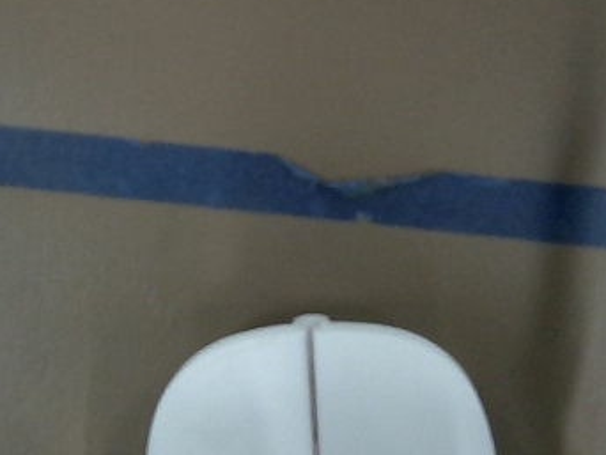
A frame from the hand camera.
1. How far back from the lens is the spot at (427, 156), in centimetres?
It's 13.4 centimetres away.
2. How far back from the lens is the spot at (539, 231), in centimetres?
It's 13.7 centimetres away.
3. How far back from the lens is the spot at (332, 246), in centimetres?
It's 13.8 centimetres away.
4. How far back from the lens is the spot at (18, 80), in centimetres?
It's 13.2 centimetres away.
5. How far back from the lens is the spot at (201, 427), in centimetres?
It's 12.6 centimetres away.
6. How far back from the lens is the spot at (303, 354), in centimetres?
It's 12.6 centimetres away.
